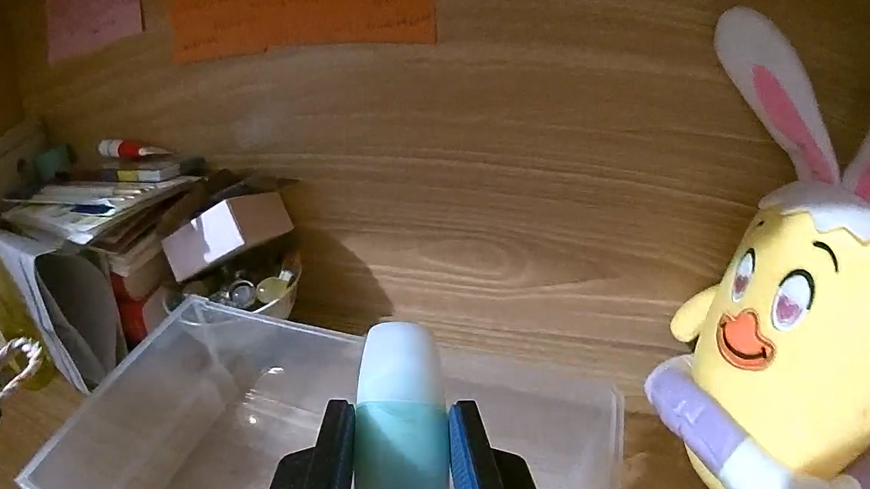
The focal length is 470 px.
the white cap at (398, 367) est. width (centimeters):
2.2
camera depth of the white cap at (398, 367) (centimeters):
12.5
